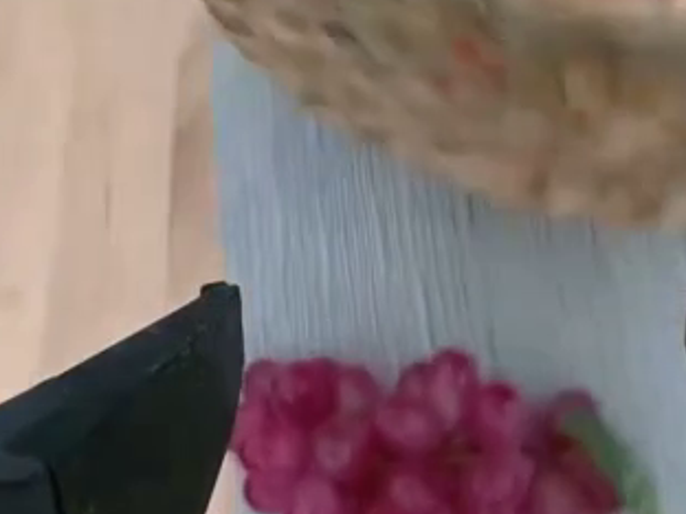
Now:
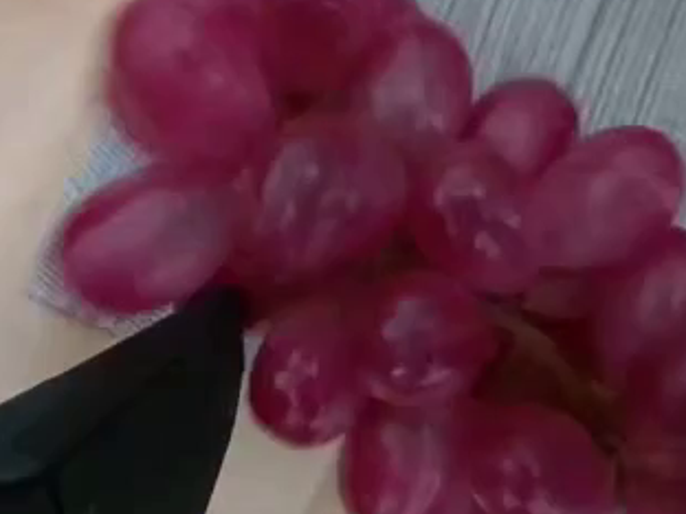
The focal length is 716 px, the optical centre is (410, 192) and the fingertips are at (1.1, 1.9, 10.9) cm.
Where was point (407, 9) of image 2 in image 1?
[333, 367]
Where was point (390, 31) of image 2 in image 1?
[333, 380]
